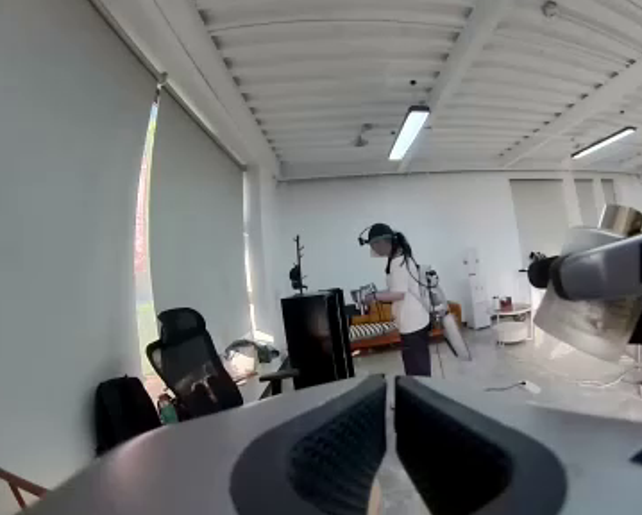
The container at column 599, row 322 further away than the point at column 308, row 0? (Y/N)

N

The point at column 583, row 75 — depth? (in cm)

163.1 centimeters

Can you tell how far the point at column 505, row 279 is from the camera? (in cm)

399.3 centimeters

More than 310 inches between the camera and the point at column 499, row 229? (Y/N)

N

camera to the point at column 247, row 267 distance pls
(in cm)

342.2 centimeters

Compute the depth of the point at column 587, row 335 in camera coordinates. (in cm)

11.0 centimeters

